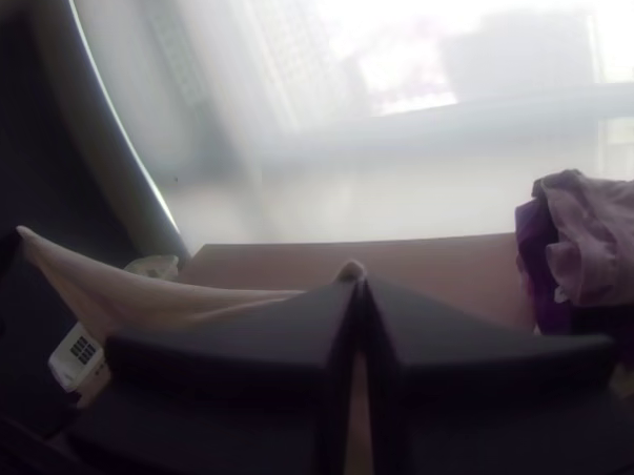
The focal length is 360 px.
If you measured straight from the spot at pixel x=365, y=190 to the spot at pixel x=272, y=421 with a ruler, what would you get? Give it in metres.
0.866 metres

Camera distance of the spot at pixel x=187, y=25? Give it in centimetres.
81.1 centimetres

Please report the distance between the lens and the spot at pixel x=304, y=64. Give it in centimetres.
74.6 centimetres

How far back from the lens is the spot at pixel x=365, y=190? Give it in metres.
0.885 metres

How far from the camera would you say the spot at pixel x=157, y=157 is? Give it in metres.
1.224 metres

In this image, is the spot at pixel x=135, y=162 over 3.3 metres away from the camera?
No

